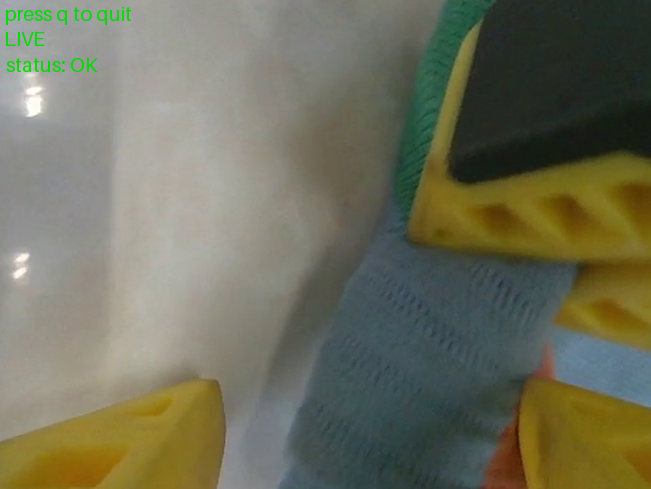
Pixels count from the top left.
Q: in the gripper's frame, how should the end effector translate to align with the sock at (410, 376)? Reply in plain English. The lateral and vertical move bringing the gripper in line with the sock at (410, 376) is 6 mm to the right and 6 mm up.
